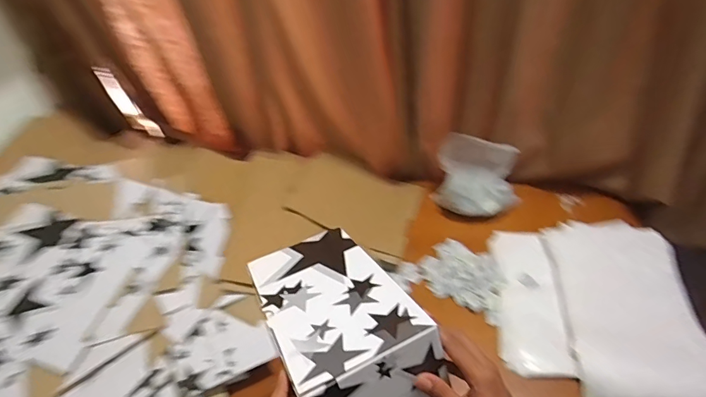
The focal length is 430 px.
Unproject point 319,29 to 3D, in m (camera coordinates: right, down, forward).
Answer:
(-0.070, -0.366, 0.952)

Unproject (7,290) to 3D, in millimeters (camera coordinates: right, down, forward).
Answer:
(-684, 185, 902)

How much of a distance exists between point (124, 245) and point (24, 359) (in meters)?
0.261

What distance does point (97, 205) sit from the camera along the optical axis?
1.156m

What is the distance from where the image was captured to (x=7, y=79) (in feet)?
3.759

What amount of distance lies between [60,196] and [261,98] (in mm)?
554

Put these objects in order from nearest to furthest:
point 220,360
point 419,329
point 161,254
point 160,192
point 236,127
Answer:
point 419,329
point 220,360
point 161,254
point 160,192
point 236,127

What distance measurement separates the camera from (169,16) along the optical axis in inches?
42.88

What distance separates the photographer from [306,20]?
0.942 meters

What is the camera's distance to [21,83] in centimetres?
117.6

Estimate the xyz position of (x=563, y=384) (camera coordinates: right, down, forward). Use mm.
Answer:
(408, 360, 783)

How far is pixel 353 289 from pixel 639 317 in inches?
27.15

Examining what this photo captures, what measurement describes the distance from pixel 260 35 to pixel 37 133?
0.691 meters

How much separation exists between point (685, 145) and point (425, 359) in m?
1.083

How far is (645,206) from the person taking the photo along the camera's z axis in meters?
1.091

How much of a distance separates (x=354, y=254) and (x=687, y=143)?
1.029 metres

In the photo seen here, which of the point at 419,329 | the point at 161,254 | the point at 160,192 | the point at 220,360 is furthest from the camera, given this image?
the point at 160,192

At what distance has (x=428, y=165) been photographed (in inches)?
47.21

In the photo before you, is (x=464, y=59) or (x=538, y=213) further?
(x=538, y=213)

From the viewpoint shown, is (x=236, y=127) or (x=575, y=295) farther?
(x=236, y=127)

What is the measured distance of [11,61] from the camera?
3.767ft

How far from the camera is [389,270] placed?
3.373ft

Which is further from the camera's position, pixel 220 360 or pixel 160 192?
pixel 160 192
